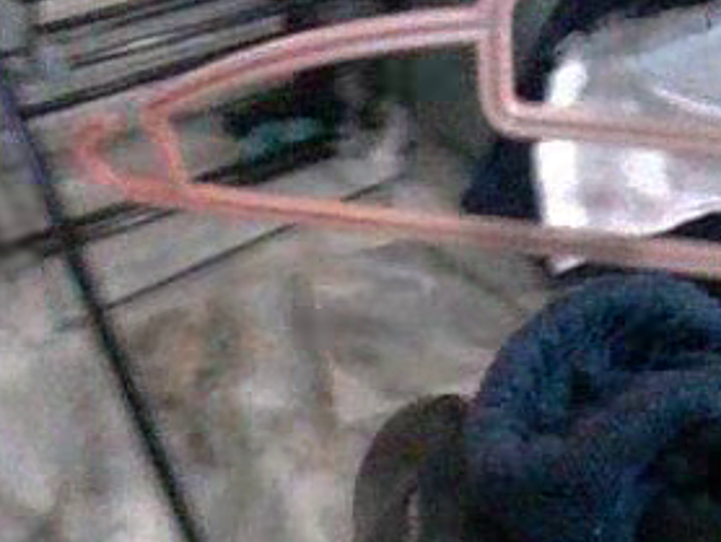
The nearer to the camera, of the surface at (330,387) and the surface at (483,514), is the surface at (483,514).
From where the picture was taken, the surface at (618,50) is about forty-two centimetres away.
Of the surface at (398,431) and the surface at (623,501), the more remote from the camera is the surface at (398,431).
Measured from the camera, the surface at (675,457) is seven centimetres away.
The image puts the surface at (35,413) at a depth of one hundred sixteen centimetres.
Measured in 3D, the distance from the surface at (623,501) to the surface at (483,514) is one centimetre.
